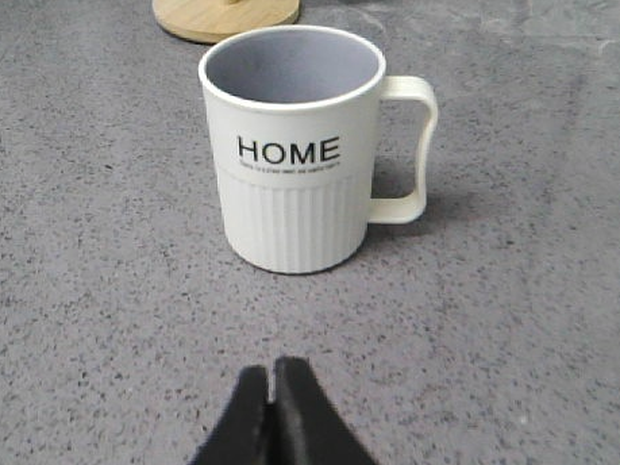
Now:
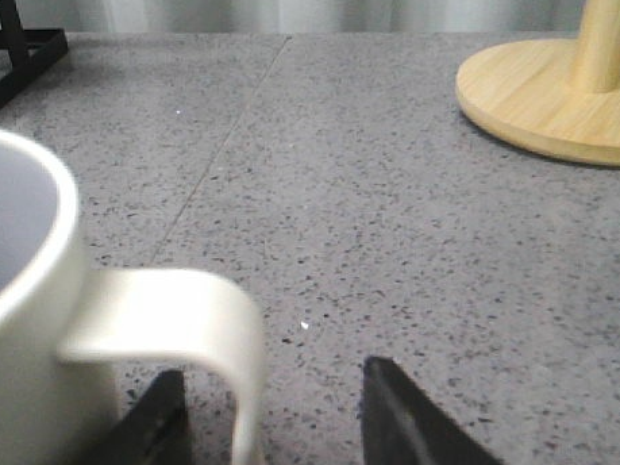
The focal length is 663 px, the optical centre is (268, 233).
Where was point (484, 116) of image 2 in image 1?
[161, 21]
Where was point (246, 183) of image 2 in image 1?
[24, 62]
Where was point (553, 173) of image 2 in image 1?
[191, 49]
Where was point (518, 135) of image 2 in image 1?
[175, 30]
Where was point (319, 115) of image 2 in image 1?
[76, 24]
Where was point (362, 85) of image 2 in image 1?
[108, 4]
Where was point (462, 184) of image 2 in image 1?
[142, 57]
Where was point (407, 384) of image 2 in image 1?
on the gripper
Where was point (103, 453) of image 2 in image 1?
on the gripper
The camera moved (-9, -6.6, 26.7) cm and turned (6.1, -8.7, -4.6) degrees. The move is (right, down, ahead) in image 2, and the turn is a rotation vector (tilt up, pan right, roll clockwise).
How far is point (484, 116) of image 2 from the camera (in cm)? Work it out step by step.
In image 1: (161, 21)
Lens distortion: small
Corrected for the turn = (161, 21) rotated by (-6.1, 8.7, 4.6) degrees = (278, 95)
Disparity in x = 278 - 484 = -206 px
Pixels from centre = 278 - 268 = 10 px
Depth = (focal length * move right - pixels from centre * move ahead) / disparity = (663 * (-9) - 10 * 26.7) / (-206) = (-5967 - 267) / (-206) = -6234 / (-206) = 30.3 cm
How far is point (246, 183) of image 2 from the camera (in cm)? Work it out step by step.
In image 1: (24, 62)
Lens distortion: small
Corrected for the turn = (24, 62) rotated by (-6.1, 8.7, 4.6) degrees = (148, 127)
Disparity in x = 148 - 246 = -98 px
Pixels from centre = 148 - 268 = -120 px
Depth = (focal length * move right - pixels from centre * move ahead) / disparity = (663 * (-9) - (-120) * 26.7) / (-98) = (-5967 - (-3204)) / (-98) = -2763 / (-98) = 28.2 cm
